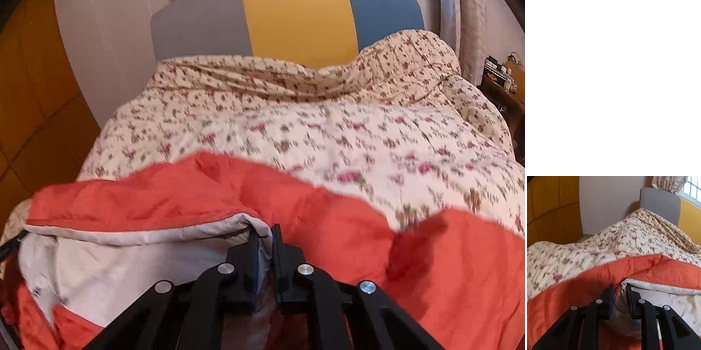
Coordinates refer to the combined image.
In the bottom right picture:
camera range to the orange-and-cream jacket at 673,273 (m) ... 0.105
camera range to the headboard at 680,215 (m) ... 0.464
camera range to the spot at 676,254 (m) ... 0.340
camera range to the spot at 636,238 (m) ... 0.346
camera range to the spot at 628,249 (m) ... 0.309
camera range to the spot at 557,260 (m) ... 0.214
